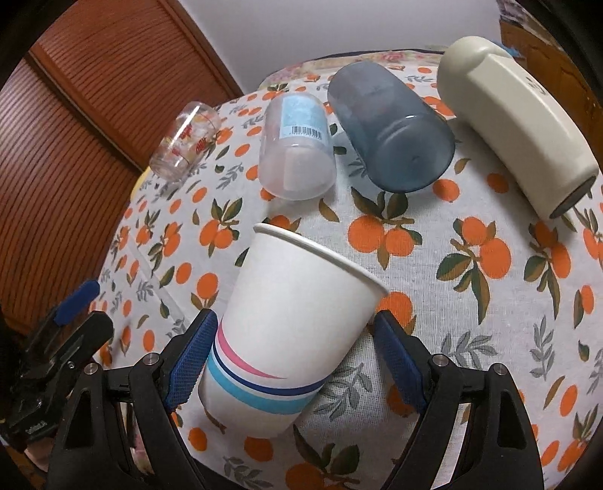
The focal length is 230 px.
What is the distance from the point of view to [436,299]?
111mm

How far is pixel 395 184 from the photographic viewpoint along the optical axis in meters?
0.134

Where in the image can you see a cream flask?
(516, 128)

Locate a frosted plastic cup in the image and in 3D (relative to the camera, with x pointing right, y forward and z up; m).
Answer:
(298, 151), at (0.001, 0.134, 0.062)

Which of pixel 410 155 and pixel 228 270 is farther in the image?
pixel 228 270

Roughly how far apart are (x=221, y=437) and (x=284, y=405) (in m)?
0.083

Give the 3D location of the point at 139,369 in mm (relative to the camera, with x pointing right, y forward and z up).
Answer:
(-56, 61, -42)

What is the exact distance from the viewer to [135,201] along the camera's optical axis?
31.3 centimetres

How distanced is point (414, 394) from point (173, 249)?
231 millimetres

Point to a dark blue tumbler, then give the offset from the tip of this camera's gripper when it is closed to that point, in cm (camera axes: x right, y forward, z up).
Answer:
(392,128), offset (4.9, -2.7, 10.1)

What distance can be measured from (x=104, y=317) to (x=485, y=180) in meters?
0.267

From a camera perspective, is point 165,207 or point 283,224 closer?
point 283,224

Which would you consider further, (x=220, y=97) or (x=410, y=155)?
(x=220, y=97)

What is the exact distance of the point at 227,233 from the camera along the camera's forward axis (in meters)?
0.193

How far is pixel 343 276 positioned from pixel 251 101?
35.4 centimetres

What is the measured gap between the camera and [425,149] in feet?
0.358

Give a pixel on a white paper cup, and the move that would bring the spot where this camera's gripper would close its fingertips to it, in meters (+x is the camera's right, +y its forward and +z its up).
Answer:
[298,324], offset (0.000, -0.047, 0.010)

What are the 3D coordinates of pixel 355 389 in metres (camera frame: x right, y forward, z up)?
(0.032, 0.107, -0.075)

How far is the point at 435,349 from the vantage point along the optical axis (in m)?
0.100

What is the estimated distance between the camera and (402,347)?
8.0 centimetres

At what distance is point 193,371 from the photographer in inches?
3.19
